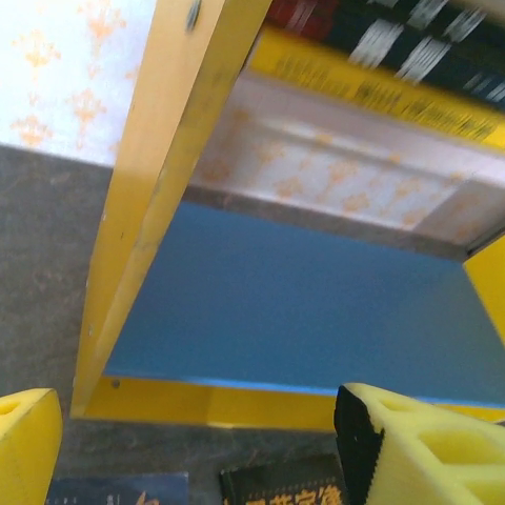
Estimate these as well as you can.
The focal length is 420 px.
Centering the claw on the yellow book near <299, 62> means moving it 3.1 cm to the right and 7.0 cm up.
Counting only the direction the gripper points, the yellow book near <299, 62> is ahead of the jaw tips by 7.1 cm.
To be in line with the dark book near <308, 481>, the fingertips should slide 12.5 cm to the right.
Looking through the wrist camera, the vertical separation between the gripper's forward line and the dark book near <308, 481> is 35.7 cm down.
